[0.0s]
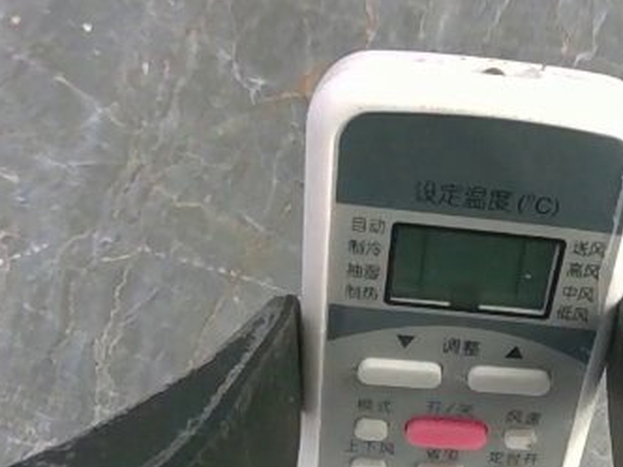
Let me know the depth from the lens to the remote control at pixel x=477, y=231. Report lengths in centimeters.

Around 12.5 cm.

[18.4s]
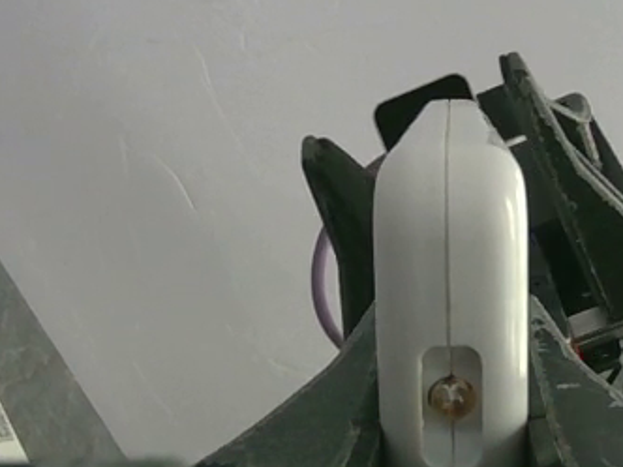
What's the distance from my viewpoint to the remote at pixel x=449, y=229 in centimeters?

Around 8.3 cm.

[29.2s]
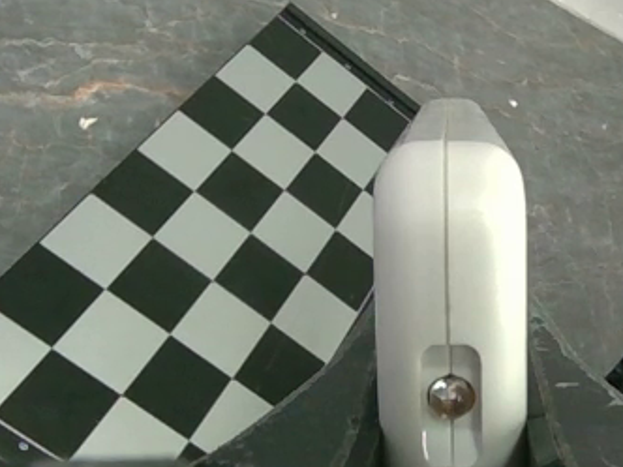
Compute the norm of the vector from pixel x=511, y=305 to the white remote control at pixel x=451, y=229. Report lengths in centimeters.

Around 1.1 cm.

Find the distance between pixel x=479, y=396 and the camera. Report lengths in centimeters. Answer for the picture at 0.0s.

Around 13.9 cm.

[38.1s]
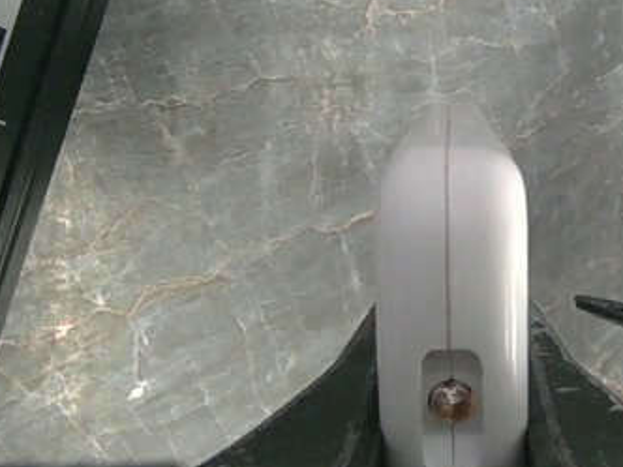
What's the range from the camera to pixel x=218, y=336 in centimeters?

Around 26.4 cm.

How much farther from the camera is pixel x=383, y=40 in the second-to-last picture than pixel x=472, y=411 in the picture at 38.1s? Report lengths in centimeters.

51.4 cm.

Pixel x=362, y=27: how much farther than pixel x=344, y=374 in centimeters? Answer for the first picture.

Around 20.4 cm.

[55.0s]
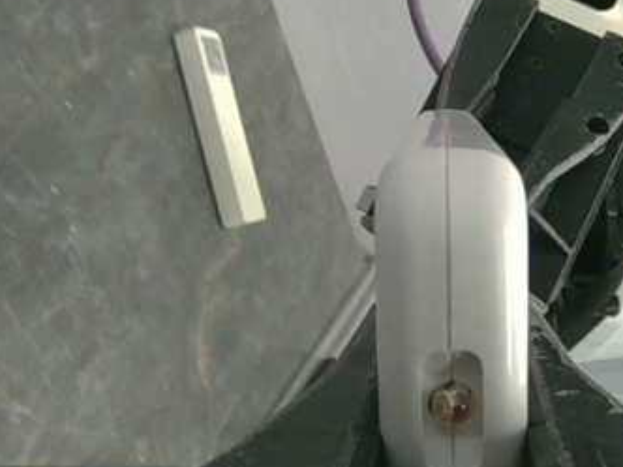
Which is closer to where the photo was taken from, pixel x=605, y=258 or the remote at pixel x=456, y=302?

The remote at pixel x=456, y=302.

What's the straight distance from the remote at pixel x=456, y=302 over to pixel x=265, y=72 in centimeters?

Around 69.5 cm.

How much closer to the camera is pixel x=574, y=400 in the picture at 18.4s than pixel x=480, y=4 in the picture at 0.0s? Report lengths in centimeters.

25.7 cm.

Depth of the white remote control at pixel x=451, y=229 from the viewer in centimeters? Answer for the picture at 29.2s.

Around 8.4 cm.

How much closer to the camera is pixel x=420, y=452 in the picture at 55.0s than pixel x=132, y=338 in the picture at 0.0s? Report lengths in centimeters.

24.4 cm.

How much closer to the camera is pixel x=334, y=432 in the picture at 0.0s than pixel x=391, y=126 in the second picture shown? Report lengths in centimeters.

18.6 cm.

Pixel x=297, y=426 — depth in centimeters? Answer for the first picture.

Around 12.8 cm.

